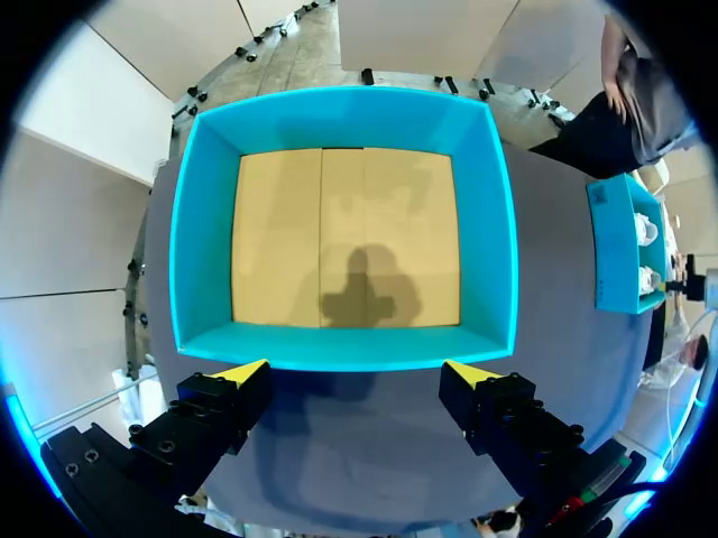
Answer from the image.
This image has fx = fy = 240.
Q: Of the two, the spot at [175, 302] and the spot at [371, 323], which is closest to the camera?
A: spot at [175, 302]
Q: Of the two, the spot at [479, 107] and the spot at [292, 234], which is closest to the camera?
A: spot at [479, 107]
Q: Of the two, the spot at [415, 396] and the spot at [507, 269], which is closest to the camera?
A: spot at [507, 269]
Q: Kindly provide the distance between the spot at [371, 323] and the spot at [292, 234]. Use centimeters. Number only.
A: 17.5
